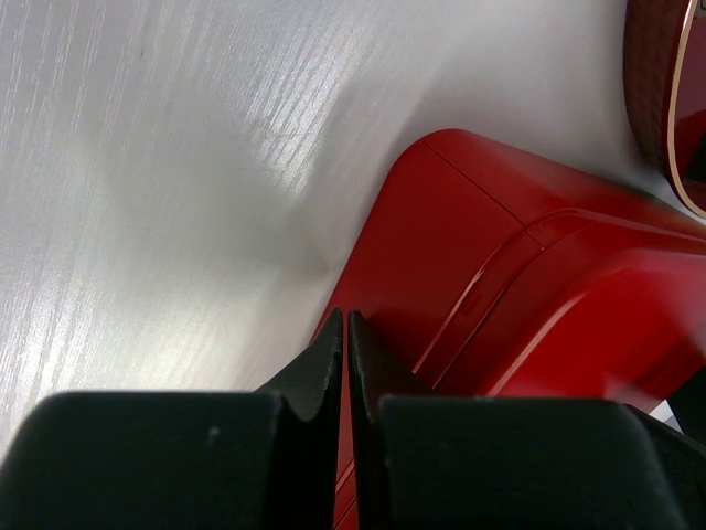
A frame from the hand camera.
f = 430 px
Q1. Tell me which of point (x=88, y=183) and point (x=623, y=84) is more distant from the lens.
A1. Point (x=623, y=84).

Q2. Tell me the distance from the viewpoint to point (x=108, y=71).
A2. 9.4 cm.

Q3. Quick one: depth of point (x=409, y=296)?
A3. 12.6 cm.

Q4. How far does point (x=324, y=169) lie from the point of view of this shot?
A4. 13.2 cm.

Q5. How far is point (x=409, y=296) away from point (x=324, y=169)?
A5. 4.6 cm.

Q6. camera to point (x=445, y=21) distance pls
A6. 11.9 cm.

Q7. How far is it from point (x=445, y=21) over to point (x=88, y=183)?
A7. 10.3 cm.

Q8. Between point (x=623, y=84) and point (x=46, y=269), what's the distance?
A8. 20.3 cm.

